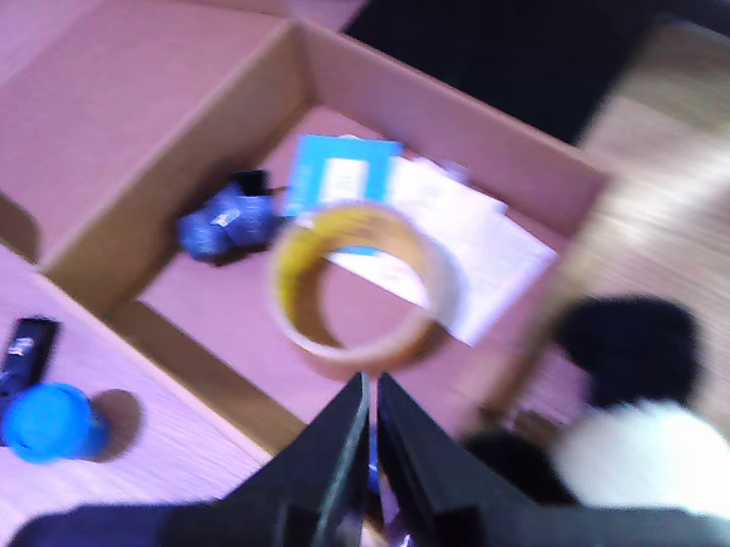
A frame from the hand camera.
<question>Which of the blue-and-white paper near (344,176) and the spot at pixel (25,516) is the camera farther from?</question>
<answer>The blue-and-white paper near (344,176) sits farther back.</answer>
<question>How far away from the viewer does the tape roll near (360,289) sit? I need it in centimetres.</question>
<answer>33.0 centimetres from the camera.</answer>
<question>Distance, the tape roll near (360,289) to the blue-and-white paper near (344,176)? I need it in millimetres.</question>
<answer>Around 78 millimetres.</answer>
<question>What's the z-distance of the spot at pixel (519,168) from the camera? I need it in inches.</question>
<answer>12.5 inches.</answer>
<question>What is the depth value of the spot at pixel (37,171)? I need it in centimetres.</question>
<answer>The spot at pixel (37,171) sits about 31.0 centimetres away.</answer>
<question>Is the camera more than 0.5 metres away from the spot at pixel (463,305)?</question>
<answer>Nope</answer>
